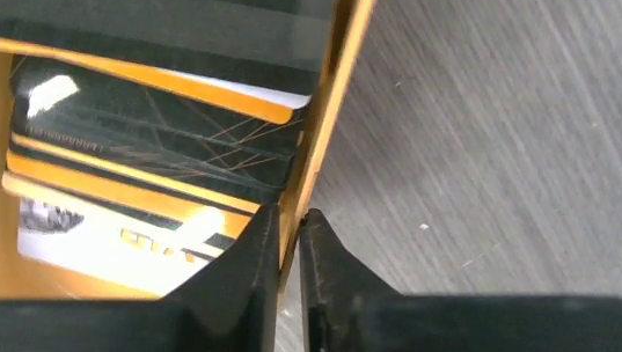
1. How far off is the surface at (233,209) from the surface at (75,60)?
approximately 5.9 centimetres
2. In terms of distance from the camera, by what margin does the surface at (233,209) exceed the surface at (196,24)?
approximately 3.4 centimetres
3. distance from camera to the surface at (304,101)?
approximately 12.2 centimetres
